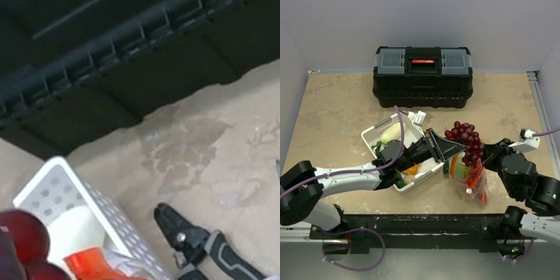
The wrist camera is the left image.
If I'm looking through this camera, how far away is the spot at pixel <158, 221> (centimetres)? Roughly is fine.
52 cm
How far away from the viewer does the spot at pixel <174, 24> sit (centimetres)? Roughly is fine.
47 cm
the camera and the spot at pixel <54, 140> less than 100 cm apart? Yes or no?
yes
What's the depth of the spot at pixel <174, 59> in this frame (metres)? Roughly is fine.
0.52 m
